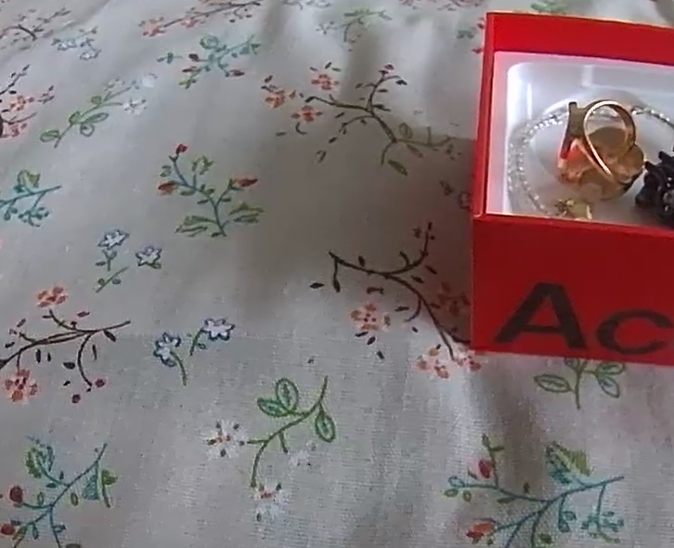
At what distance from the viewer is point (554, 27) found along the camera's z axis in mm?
205

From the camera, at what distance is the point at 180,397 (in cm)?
18.7

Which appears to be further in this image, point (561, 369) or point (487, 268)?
point (561, 369)

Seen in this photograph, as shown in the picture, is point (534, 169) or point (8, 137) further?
point (8, 137)

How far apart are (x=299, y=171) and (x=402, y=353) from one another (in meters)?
0.08

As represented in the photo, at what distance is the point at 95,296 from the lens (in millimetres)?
213

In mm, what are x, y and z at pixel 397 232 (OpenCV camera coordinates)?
(19, -13, 218)

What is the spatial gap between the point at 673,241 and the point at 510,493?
0.08 m

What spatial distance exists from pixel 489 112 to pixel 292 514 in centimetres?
11.9

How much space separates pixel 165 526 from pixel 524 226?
0.382 feet

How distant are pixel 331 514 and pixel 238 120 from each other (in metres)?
0.16

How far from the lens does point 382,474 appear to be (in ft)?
0.56

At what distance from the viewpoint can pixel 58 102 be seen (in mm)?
289

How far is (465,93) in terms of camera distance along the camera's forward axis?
0.26 meters

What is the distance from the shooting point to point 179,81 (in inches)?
11.26

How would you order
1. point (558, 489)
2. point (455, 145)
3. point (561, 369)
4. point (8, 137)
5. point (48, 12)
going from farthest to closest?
point (48, 12)
point (8, 137)
point (455, 145)
point (561, 369)
point (558, 489)

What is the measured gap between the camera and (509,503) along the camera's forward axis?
0.534ft

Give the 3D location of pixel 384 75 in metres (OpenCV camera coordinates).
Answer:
(0.018, -0.081, 0.270)

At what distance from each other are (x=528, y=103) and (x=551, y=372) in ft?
0.28

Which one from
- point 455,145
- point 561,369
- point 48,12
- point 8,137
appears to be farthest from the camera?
point 48,12

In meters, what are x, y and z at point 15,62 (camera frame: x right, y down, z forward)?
(-0.166, -0.116, 0.316)

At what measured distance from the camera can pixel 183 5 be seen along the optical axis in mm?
344

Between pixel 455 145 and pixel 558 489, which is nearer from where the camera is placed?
pixel 558 489
